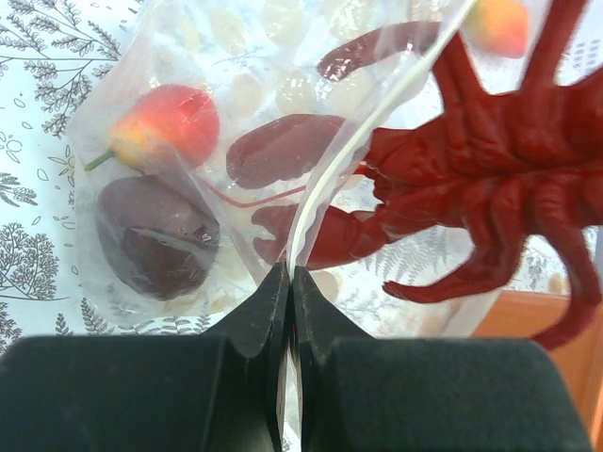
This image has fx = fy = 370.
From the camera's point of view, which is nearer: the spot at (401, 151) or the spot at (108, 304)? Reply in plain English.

Out of the spot at (401, 151) and the spot at (108, 304), closest to the camera is the spot at (401, 151).

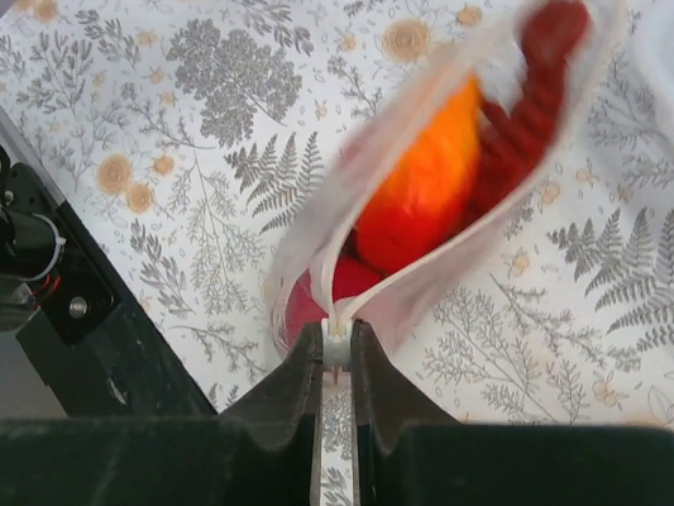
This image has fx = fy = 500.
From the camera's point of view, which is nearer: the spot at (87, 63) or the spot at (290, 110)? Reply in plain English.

Out of the spot at (87, 63) and the spot at (290, 110), closest to the camera is the spot at (290, 110).

